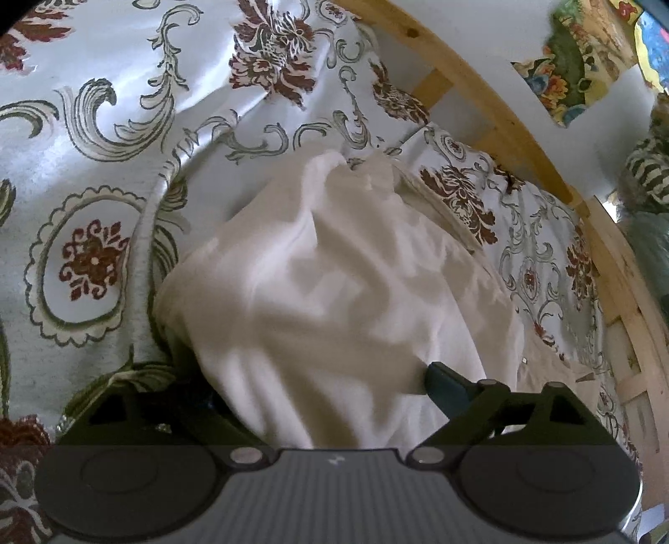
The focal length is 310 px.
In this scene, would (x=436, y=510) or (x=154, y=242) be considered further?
(x=154, y=242)

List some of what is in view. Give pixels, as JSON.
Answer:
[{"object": "cream garment", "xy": [334, 283]}]

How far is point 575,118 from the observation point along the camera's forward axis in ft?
1.705

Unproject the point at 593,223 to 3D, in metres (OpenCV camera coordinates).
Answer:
(0.707, -0.183, 0.627)

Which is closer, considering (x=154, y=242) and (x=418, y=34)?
(x=154, y=242)

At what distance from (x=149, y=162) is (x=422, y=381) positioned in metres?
0.185

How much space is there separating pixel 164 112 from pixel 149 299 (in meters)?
0.131

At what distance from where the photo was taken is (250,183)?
8.23 inches

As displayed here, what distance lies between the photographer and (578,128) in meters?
0.538

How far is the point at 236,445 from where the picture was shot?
0.202ft

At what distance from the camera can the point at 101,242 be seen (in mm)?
111

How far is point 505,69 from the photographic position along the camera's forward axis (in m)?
0.472

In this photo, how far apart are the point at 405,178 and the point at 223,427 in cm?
30.5

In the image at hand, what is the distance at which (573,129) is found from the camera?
21.42 inches

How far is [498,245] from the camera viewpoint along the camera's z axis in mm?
433

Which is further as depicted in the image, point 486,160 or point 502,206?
point 486,160

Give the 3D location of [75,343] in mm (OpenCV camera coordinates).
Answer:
(-104, 21, 88)
